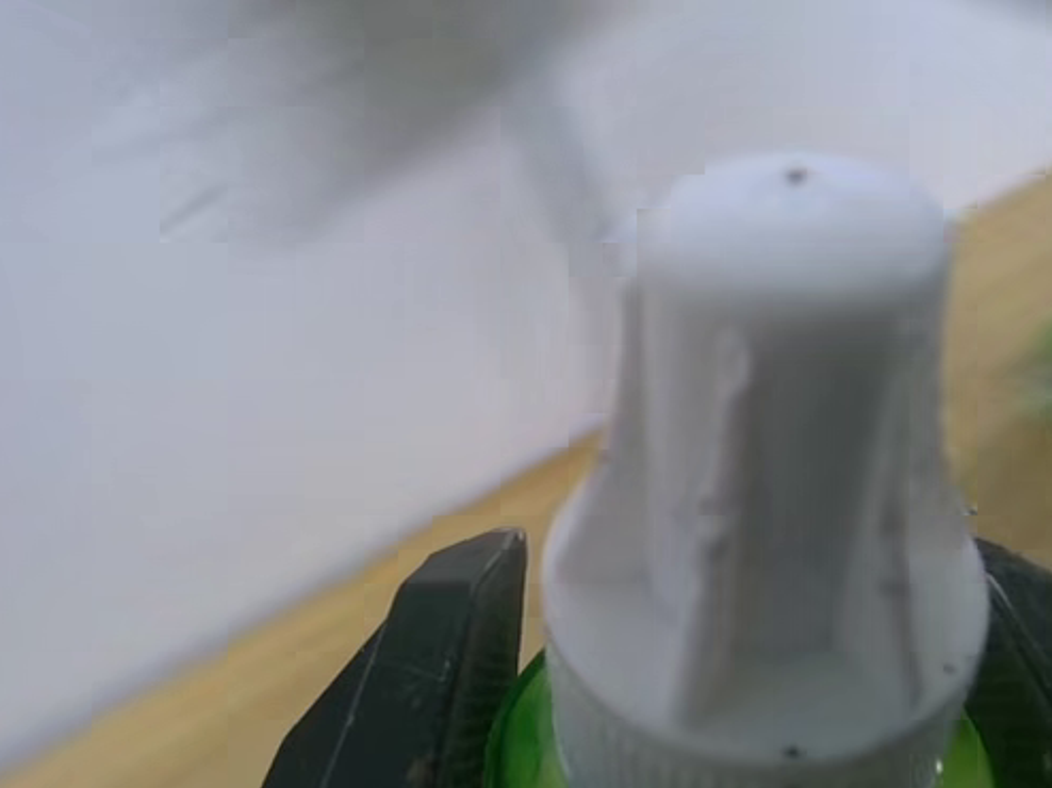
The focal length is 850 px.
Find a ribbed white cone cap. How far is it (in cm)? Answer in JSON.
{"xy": [752, 735], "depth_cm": 5.5}
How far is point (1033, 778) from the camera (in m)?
0.065
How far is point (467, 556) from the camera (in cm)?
8.2
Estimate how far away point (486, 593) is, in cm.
7.6
